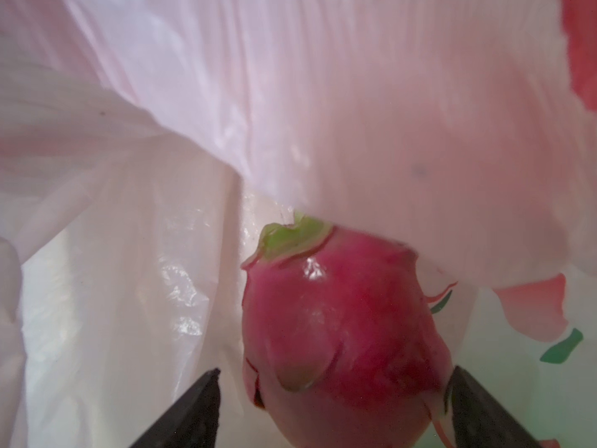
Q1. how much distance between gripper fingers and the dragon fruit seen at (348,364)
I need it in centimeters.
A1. 1.1 cm

